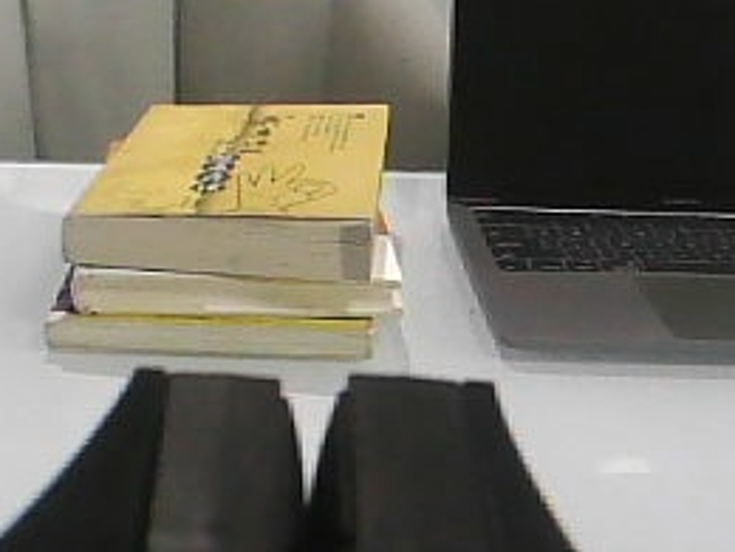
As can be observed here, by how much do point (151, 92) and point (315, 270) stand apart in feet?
1.934

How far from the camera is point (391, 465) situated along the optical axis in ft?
0.330

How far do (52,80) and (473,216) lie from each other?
0.468 meters

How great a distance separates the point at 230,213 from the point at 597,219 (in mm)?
280

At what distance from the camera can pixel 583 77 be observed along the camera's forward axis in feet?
2.765

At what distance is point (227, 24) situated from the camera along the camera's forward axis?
1.192 m

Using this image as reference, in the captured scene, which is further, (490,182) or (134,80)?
(134,80)

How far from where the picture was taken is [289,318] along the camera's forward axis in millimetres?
654

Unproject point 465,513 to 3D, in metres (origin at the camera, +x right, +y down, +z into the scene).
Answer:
(0.006, 0.016, 0.094)

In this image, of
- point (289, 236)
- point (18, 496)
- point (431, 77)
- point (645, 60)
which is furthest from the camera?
point (431, 77)

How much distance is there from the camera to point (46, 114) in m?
1.139

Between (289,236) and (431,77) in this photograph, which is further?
(431,77)

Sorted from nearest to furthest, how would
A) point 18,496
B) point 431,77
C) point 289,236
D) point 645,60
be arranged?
point 18,496, point 289,236, point 645,60, point 431,77

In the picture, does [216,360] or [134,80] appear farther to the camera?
[134,80]

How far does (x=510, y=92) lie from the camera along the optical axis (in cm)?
84.1

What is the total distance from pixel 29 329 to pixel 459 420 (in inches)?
23.03

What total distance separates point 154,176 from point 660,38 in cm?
33.5

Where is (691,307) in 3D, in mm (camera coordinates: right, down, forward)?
(163, 15, 714)

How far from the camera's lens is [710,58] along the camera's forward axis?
2.780 feet

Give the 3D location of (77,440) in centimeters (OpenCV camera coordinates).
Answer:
(-11.9, 6.7, 57.2)

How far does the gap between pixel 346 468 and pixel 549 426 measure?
51.5cm

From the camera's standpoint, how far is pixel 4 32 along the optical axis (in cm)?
110.4

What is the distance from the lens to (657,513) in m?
0.543
